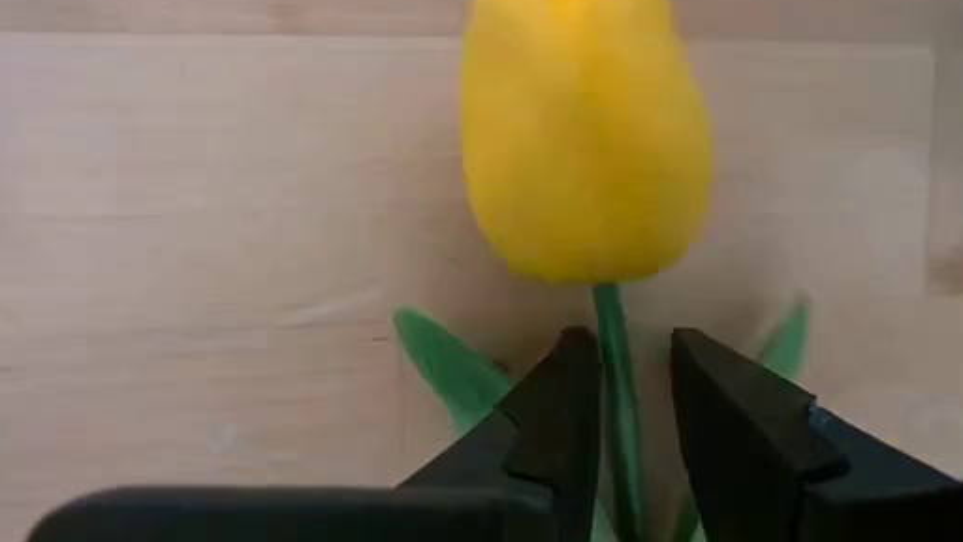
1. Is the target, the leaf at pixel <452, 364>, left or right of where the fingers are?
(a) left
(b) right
(a)
